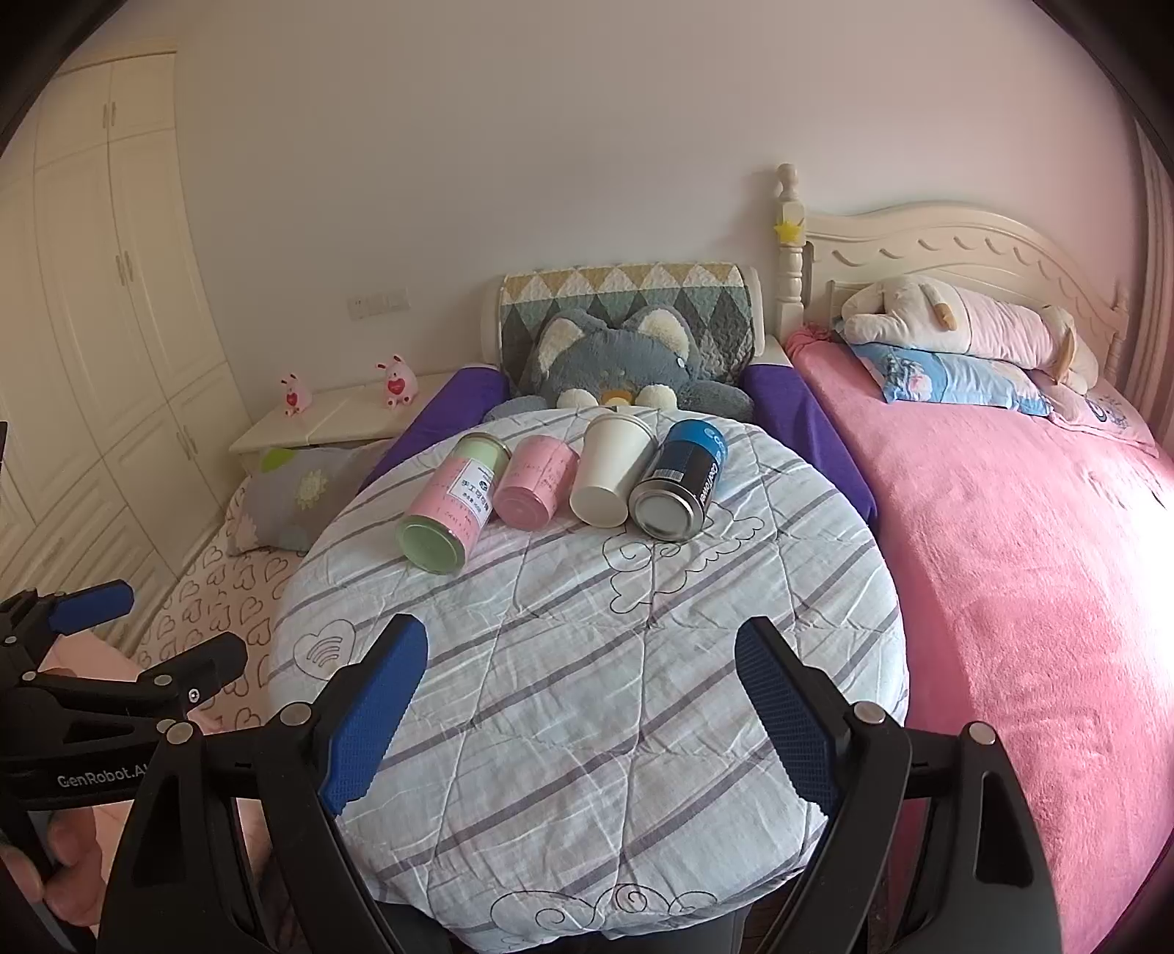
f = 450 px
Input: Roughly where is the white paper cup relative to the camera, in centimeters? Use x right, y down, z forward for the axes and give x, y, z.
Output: 3.5, -5.6, 40.6
